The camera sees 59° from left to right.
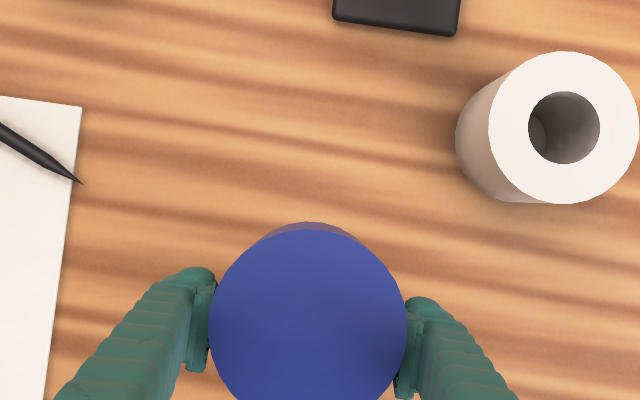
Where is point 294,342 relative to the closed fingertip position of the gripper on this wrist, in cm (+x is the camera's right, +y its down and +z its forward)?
(-0.4, -0.4, -4.3)

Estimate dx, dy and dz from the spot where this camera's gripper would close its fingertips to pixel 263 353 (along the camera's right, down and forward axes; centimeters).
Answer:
(-1.8, 0.1, -4.3)

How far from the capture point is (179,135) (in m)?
0.40

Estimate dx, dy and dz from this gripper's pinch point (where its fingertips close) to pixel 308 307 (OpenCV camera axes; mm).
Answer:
(3, -20, -43)

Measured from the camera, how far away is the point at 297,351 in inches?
9.93

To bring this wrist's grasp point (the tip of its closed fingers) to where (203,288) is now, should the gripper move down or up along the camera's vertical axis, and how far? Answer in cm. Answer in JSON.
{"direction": "up", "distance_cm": 2.5}

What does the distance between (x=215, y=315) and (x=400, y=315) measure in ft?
0.27

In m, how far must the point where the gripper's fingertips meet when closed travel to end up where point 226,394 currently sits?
0.14

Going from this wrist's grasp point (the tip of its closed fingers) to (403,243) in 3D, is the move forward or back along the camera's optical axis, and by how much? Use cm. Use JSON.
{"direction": "forward", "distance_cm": 10.9}

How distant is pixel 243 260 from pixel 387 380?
8.5 centimetres

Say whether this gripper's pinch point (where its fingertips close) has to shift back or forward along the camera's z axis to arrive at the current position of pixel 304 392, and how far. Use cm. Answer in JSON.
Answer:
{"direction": "back", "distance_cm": 4.3}

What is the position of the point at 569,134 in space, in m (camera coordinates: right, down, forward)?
(0.164, -0.043, 0.369)

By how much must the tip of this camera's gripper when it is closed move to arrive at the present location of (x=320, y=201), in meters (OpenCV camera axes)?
(0.008, -0.067, 0.107)

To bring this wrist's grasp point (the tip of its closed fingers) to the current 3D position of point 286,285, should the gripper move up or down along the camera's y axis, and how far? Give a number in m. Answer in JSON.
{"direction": "up", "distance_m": 0.030}

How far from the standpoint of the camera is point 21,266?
15.54 inches

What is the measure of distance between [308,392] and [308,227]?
0.07m

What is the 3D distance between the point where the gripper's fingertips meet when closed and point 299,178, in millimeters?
135

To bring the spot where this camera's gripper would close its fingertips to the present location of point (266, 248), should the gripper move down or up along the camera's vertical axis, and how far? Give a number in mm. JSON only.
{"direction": "up", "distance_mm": 46}

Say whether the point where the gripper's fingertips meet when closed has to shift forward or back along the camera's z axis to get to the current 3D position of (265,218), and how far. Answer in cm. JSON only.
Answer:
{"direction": "forward", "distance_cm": 10.6}

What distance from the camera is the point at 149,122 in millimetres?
399
